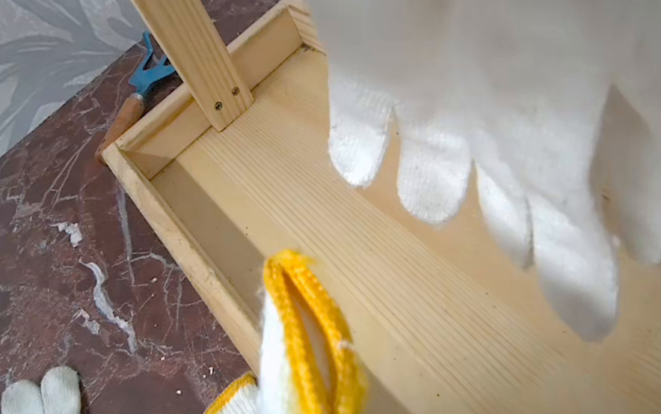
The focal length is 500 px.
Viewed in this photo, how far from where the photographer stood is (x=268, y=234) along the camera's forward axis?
0.402m

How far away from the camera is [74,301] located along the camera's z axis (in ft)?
1.453

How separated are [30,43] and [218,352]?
1.669ft

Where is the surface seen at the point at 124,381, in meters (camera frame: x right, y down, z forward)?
(-0.151, 0.117, 0.382)

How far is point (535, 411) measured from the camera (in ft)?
0.909

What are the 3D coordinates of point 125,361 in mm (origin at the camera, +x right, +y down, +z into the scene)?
(-154, 106, 391)

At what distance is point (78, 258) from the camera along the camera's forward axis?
46.9 centimetres

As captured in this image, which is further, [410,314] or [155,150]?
[155,150]

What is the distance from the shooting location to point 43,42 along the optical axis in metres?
0.648

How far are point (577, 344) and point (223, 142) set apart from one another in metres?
0.334

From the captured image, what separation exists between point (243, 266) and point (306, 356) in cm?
29.9

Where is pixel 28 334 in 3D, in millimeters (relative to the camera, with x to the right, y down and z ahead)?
(-259, 99, 441)

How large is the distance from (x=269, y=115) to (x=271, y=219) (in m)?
0.115

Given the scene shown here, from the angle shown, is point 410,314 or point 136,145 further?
point 136,145

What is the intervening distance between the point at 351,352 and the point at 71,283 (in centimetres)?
42.7

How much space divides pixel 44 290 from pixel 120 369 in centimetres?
13.2

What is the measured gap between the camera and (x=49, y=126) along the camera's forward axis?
621mm

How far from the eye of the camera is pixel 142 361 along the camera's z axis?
38.7 cm

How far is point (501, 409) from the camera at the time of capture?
0.283 metres

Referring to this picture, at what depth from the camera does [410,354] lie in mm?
315
